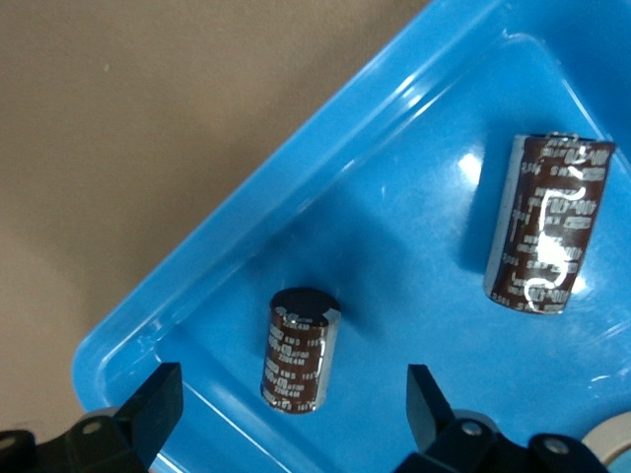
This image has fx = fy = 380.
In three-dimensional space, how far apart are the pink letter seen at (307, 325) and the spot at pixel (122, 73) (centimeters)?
pink letter not found
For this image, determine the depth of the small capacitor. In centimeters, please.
15.0 cm
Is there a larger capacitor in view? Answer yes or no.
yes
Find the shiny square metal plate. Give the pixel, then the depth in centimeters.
not in this picture
